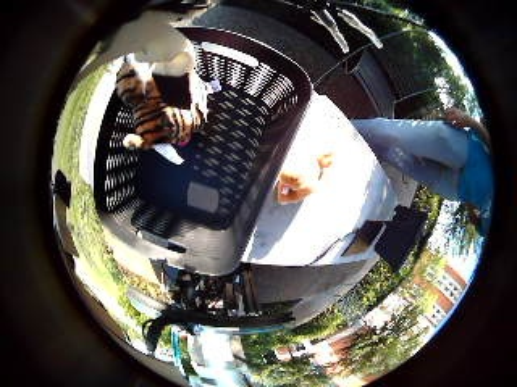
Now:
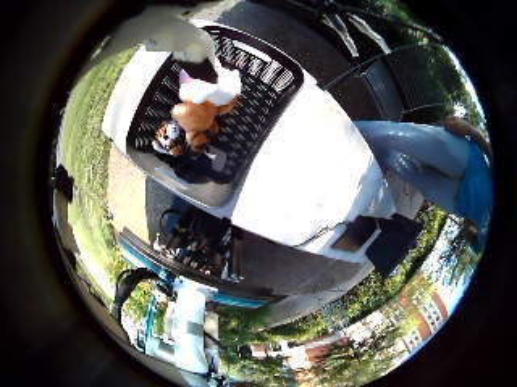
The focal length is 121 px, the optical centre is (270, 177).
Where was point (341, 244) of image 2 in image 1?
[351, 249]
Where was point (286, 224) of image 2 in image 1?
[296, 249]
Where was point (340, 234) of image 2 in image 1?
[350, 242]
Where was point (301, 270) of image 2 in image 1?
[311, 273]
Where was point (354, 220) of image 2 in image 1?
[362, 225]
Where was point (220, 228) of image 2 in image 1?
hidden
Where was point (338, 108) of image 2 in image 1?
[339, 114]
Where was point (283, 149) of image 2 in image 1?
hidden
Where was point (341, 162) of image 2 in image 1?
[347, 173]
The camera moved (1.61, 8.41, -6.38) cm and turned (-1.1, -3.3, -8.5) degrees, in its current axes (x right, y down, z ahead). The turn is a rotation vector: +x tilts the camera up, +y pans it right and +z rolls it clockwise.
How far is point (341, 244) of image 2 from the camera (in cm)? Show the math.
Match in image 1: (351, 249)
Lens distortion: too large to triangulate
Depth by eye: about 58.6 cm
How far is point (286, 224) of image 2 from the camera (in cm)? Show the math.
Match in image 1: (296, 249)
Lens distortion: too large to triangulate
Depth by eye: about 47.6 cm
